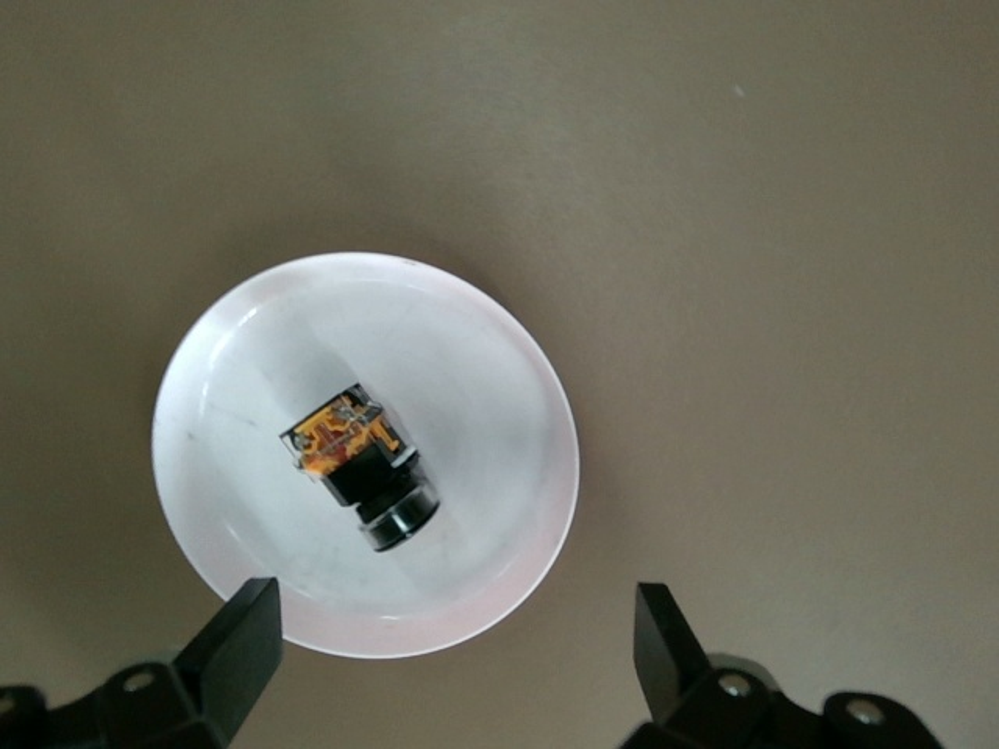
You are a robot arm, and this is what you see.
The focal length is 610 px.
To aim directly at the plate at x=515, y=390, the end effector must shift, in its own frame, up.
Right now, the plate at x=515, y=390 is 0.116m from the gripper tips.
